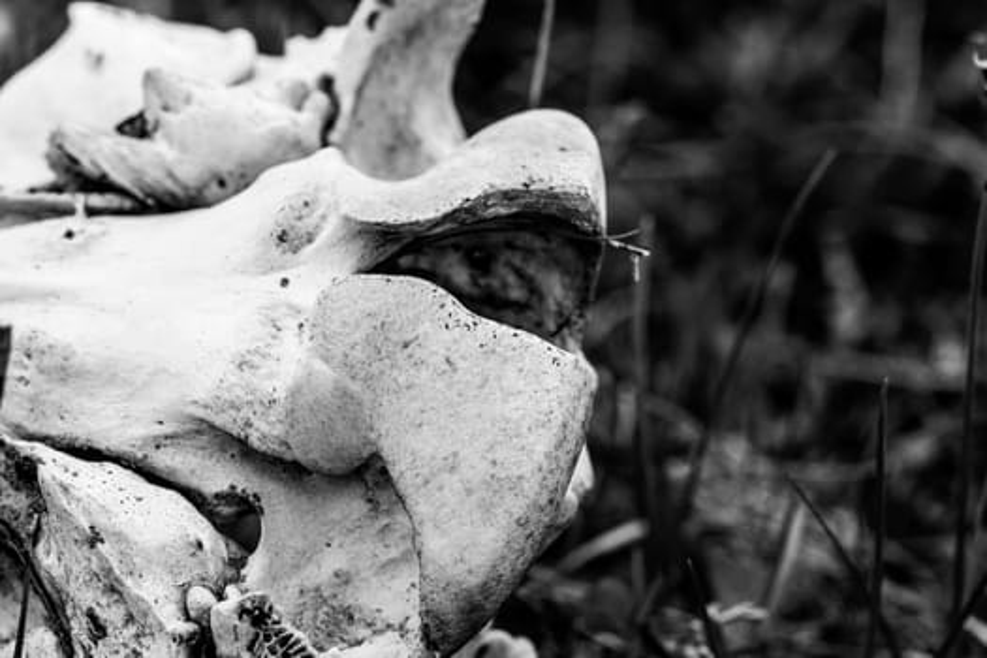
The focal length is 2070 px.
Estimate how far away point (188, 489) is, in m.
0.529
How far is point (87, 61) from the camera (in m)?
0.623
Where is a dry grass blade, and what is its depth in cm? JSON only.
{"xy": [749, 326], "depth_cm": 72.4}
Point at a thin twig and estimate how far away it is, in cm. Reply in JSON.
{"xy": [971, 403], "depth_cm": 62.1}
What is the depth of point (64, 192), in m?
0.583
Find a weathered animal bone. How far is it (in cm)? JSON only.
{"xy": [194, 141], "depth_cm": 57.2}
